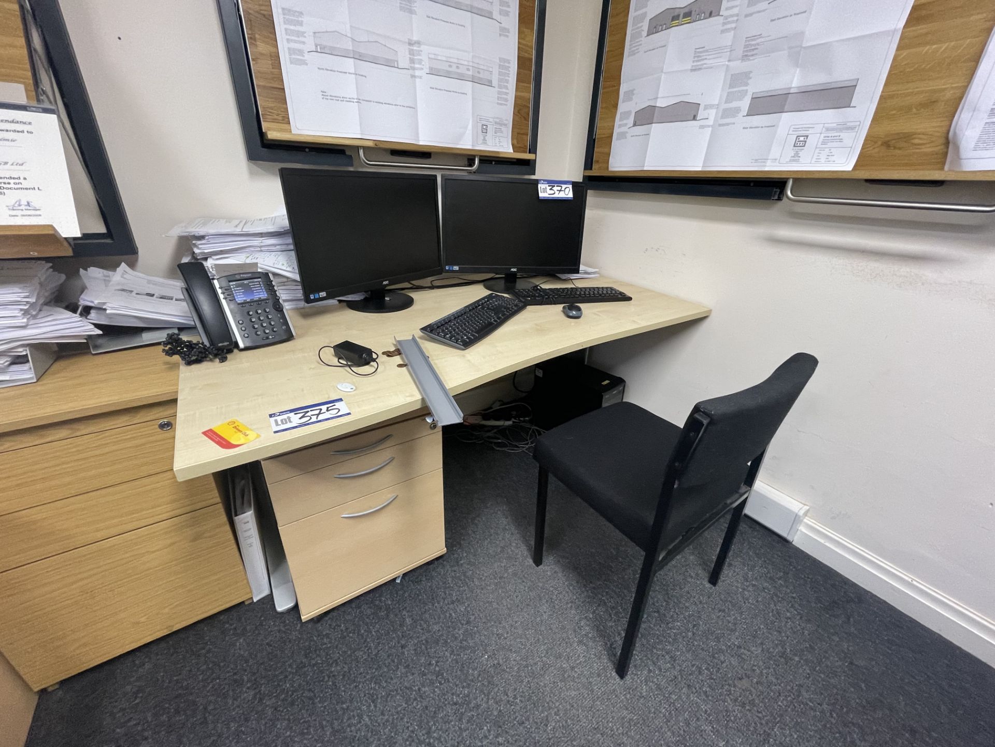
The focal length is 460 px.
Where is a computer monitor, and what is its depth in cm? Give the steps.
Location: (361, 232)
Endpoints: (287, 210), (439, 258)
Size in the image = √((439 − 287)² + (258 − 210)²) = 159 px
Real size ≈ 38.7 cm
Distance from the camera = focal length × real size ÷ size in the image = 460 × 38.7 ÷ 159 = 112.0 cm
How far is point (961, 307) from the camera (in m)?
0.972
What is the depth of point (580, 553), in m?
1.286
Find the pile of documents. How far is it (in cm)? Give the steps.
Location: (248, 251)
Endpoints: (182, 223), (333, 301)
Size in the image = √((333 − 182)² + (301 − 223)²) = 170 px
Real size ≈ 39.3 cm
Distance from the camera = focal length × real size ÷ size in the image = 460 × 39.3 ÷ 170 = 106.3 cm
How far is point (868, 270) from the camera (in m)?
1.070
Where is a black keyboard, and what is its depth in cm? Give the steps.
Location: (569, 295)
Endpoints: (512, 295), (631, 296)
Size in the image = √((631 − 512)² + (296 − 295)²) = 119 px
Real size ≈ 35.5 cm
Distance from the camera = focal length × real size ÷ size in the image = 460 × 35.5 ÷ 119 = 137.2 cm
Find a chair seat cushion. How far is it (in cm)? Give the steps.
Location: (628, 470)
Endpoints: (550, 430), (715, 516)
Size in the image = √((715 − 550)² + (516 − 430)²) = 186 px
Real size ≈ 41.3 cm
Distance from the camera = focal length × real size ÷ size in the image = 460 × 41.3 ÷ 186 = 102.1 cm
